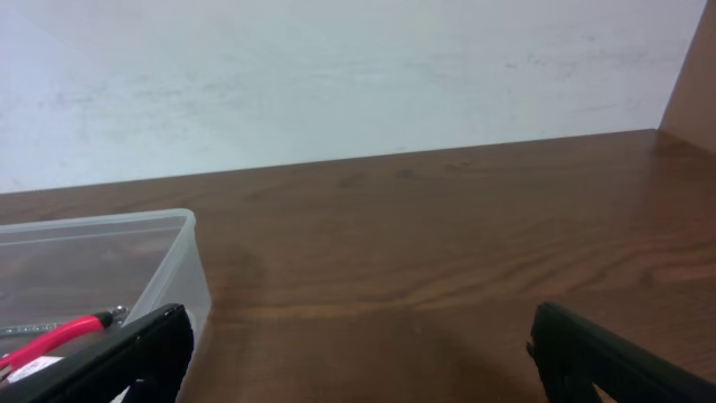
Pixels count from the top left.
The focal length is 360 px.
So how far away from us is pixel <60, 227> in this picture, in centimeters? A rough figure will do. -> I'd say 30cm.
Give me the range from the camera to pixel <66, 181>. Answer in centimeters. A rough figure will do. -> 60cm from the camera.
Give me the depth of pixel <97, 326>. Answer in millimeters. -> 290mm.
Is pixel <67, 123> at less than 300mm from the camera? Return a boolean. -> False
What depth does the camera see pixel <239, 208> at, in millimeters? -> It's about 511mm away.
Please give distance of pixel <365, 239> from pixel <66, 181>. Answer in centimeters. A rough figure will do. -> They're about 53cm apart.
